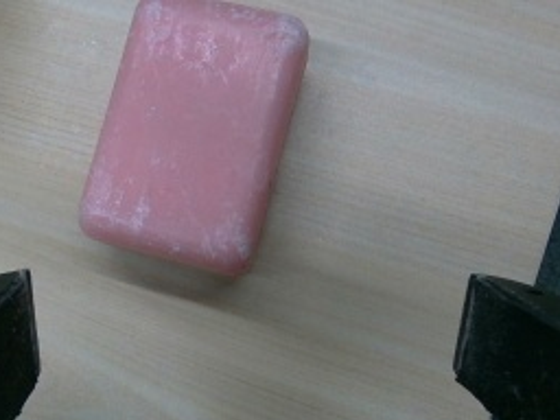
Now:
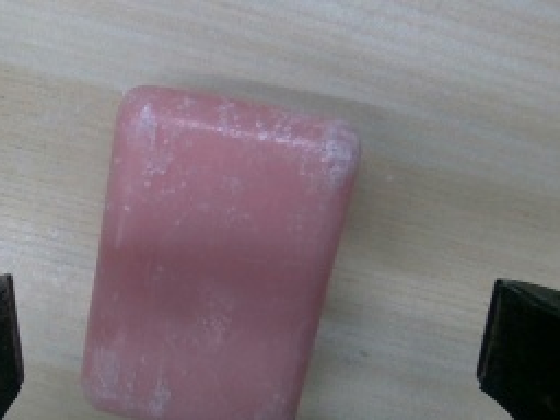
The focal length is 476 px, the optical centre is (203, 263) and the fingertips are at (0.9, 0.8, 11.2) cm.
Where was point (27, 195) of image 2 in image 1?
[60, 100]
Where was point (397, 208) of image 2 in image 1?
[346, 118]
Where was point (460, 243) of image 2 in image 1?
[396, 147]
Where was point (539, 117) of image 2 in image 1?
[454, 53]
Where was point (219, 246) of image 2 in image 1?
[198, 93]
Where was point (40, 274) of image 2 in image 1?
[60, 161]
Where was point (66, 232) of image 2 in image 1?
[86, 129]
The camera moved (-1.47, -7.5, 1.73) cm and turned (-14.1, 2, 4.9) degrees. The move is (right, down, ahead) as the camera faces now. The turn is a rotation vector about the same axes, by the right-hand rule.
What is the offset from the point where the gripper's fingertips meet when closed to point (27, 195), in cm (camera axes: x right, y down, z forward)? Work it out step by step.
In image 1: (60, 100)
Lens distortion: small
Corrected for the turn = (60, 100) rotated by (14.1, -2, -4.9) degrees = (2, -33)
Parallax in y = -33 - 195 = -228 px
Pixels from centre = -33 - 263 = -296 px
Depth = (focal length * move down - pixels from centre * move ahead) / parallax = (476 * (-7.5) - (-296) * 1.73) / (-228) = (-3570 - (-512.08)) / (-228) = -3057.92 / (-228) = 13.4 cm
Right of the camera = (x - centre x) * depth / focal length = (27 - 203) * 13.4 / 476 = -5.0 cm
Down from the camera = (y - centre y) * depth / focal length = (195 - 263) * 13.4 / 476 = -1.9 cm
From the fingertips = (right, down, depth) - fingertips = (-5.0, -1.9, 13.4) - (0.9, 0.8, 11.2) = (-5.9, -2.7, 2.2) cm
Would the fingertips close on that exact spot? no
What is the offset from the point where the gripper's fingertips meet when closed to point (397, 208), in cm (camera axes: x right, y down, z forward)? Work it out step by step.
In image 1: (346, 118)
Lens distortion: small
Corrected for the turn = (346, 118) rotated by (14.1, -2, -4.9) degrees = (324, -34)
Parallax in y = -34 - 208 = -242 px
Pixels from centre = -34 - 263 = -297 px
Depth = (focal length * move down - pixels from centre * move ahead) / parallax = (476 * (-7.5) - (-297) * 1.73) / (-242) = (-3570 - (-513.81)) / (-242) = -3056.19 / (-242) = 12.6 cm
Right of the camera = (x - centre x) * depth / focal length = (397 - 203) * 12.6 / 476 = 5.1 cm
Down from the camera = (y - centre y) * depth / focal length = (208 - 263) * 12.6 / 476 = -1.5 cm
From the fingertips = (right, down, depth) - fingertips = (5.1, -1.5, 12.6) - (0.9, 0.8, 11.2) = (4.2, -2.3, 1.4) cm
Would the fingertips close on that exact spot? no
